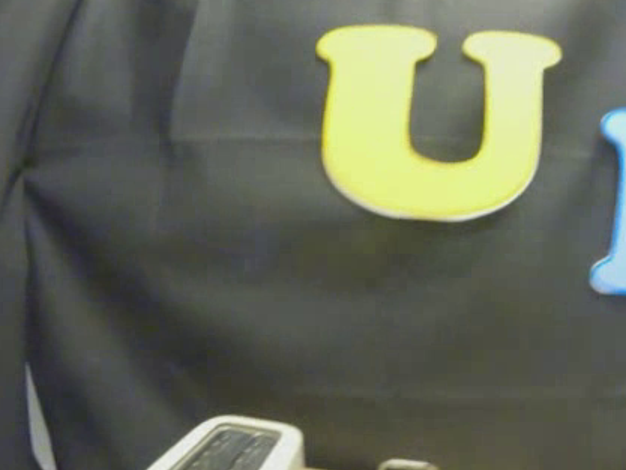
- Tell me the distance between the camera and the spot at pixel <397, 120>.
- The spot at pixel <397, 120> lies at roughly 27 in from the camera.
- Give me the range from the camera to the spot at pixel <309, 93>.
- From the lens, the spot at pixel <309, 93> is about 28 in away.
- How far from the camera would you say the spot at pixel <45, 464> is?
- The depth of the spot at pixel <45, 464> is 29 in.
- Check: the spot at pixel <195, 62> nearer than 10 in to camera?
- No
